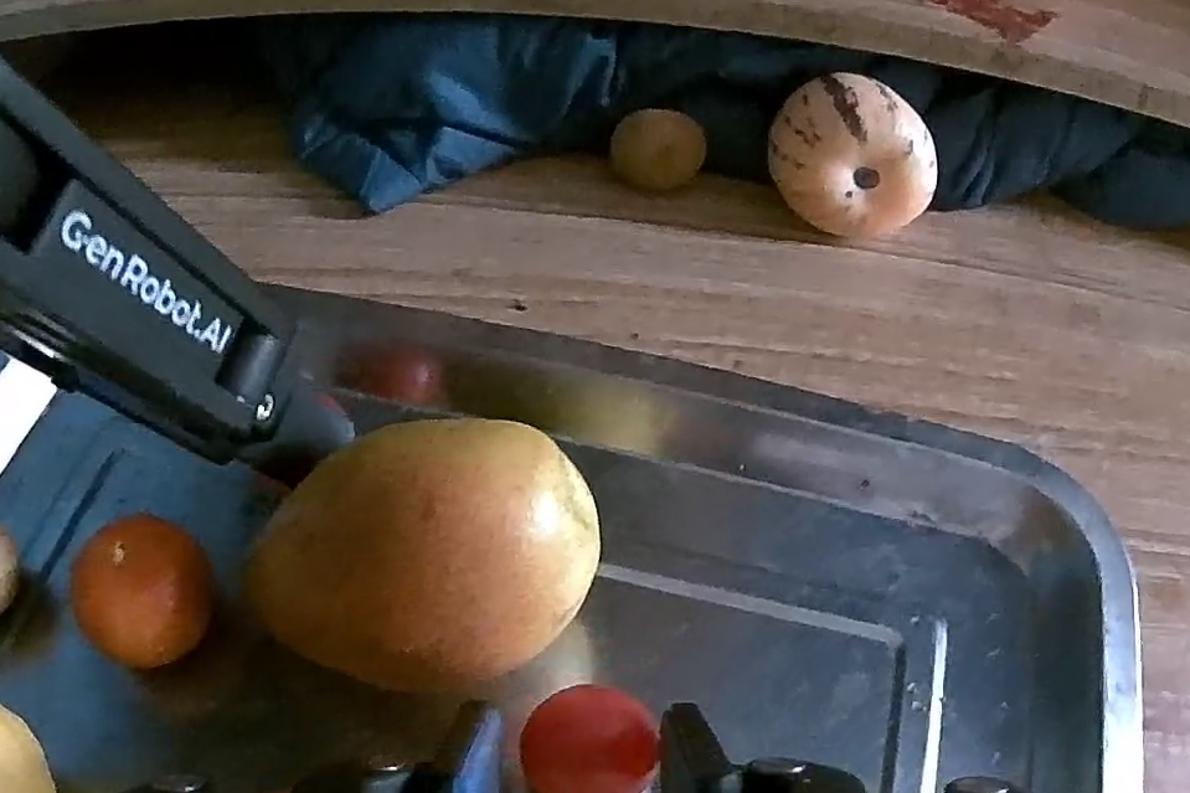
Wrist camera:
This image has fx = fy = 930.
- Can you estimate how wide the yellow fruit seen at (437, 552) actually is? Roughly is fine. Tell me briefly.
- The estimated width of the yellow fruit seen at (437, 552) is 67 mm.
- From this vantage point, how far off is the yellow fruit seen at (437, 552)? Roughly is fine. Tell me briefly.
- From the lens, the yellow fruit seen at (437, 552) is about 160 mm away.
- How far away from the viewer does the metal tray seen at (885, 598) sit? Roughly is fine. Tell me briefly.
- The range from the camera to the metal tray seen at (885, 598) is 205 mm.
